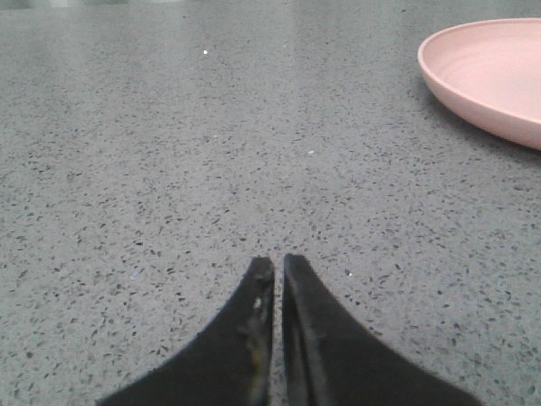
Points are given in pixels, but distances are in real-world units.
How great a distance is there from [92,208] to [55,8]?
1.581ft

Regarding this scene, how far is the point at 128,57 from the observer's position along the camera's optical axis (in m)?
0.411

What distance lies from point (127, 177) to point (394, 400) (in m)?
0.215

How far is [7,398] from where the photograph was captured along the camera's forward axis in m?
0.145

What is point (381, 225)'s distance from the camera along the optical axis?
20.3 cm

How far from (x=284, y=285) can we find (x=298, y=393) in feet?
0.085

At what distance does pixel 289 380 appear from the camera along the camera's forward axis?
3.91 inches

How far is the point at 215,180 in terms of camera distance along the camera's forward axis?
0.781 feet

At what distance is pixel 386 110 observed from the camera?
0.298 m

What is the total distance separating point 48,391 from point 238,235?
0.299ft

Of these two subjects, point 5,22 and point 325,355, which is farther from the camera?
point 5,22

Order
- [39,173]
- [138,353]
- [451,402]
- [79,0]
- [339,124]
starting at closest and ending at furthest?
[451,402] → [138,353] → [39,173] → [339,124] → [79,0]

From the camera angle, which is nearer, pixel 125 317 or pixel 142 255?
pixel 125 317

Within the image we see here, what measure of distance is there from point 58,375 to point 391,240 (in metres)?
0.137

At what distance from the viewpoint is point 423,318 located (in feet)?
0.531

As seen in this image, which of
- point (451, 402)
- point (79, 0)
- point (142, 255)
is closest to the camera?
point (451, 402)

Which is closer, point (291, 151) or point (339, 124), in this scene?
point (291, 151)

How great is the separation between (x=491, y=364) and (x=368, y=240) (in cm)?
6.7

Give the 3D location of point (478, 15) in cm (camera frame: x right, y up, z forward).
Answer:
(22.8, 20.5, 47.9)

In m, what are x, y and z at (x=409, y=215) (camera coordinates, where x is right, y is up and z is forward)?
(0.065, -0.006, 0.208)

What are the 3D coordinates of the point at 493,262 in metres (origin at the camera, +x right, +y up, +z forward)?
(0.091, -0.024, 0.182)

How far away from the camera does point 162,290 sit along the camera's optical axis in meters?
0.177

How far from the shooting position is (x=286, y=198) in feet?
0.732
